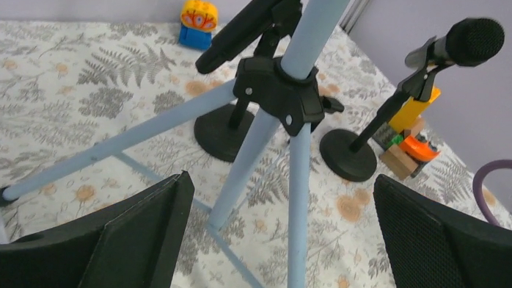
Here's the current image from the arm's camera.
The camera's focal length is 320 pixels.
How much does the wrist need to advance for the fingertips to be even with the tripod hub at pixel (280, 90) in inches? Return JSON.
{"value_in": 2.5}
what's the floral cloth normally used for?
covering a surface
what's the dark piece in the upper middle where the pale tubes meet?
It's a black connector hub joining the tubes.
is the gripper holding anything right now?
no, nothing
